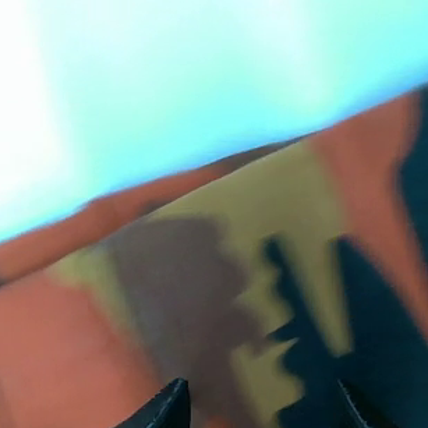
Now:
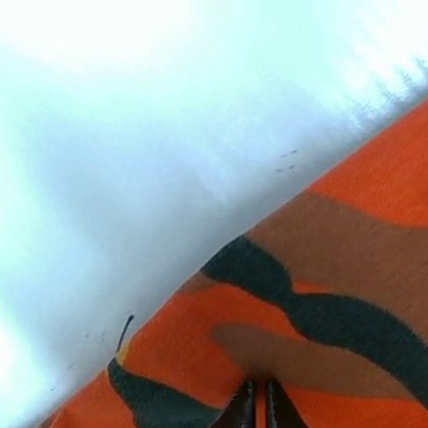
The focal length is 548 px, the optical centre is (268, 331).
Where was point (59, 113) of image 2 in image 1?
out of view
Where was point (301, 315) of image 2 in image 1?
out of view
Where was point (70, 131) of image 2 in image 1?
out of view
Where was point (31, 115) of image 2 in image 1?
out of view
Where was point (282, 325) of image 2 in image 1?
out of view
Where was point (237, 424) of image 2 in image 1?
on the gripper
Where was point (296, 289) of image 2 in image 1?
out of view
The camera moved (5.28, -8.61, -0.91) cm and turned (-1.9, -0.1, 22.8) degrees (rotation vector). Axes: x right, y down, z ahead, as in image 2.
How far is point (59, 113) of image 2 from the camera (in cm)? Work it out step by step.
Same point in image 1: out of view, so can't triangulate
Depth by eye ≈ 13.5 cm
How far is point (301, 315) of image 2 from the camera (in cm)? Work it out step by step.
Same point in image 1: out of view, so can't triangulate
Depth by eye ≈ 12.9 cm
